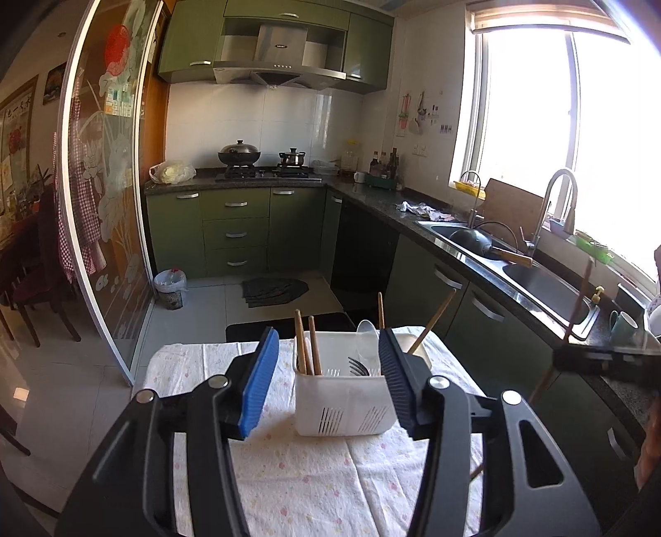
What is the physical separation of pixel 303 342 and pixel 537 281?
104.2 centimetres

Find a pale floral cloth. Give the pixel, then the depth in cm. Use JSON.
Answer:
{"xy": [314, 486], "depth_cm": 23.5}

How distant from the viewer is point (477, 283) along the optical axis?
2.183ft

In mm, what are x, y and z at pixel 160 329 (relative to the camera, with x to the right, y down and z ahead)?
(-1071, 371, 1346)

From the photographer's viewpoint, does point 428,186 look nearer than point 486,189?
No

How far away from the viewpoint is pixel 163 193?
1356mm

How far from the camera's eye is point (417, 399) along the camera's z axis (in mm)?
72

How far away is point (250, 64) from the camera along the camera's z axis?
4.010 ft

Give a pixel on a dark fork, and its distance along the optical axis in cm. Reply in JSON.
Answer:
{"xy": [357, 367], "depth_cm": 25.9}

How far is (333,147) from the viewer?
7.104ft

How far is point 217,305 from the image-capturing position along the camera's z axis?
5.436 feet

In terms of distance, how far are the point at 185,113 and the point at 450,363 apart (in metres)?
2.340

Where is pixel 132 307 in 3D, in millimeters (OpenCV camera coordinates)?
(-1137, 209, 1146)

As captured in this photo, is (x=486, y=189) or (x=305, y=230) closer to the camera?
(x=486, y=189)

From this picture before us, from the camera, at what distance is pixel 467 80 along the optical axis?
1057mm

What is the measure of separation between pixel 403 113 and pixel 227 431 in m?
2.105

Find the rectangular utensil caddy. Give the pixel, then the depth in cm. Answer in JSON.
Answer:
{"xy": [343, 403], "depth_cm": 25.0}

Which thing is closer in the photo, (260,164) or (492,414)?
(492,414)

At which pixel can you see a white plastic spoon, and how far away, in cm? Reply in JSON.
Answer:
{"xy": [367, 337], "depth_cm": 27.9}

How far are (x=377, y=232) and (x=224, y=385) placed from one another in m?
1.178

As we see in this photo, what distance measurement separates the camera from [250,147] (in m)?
1.633
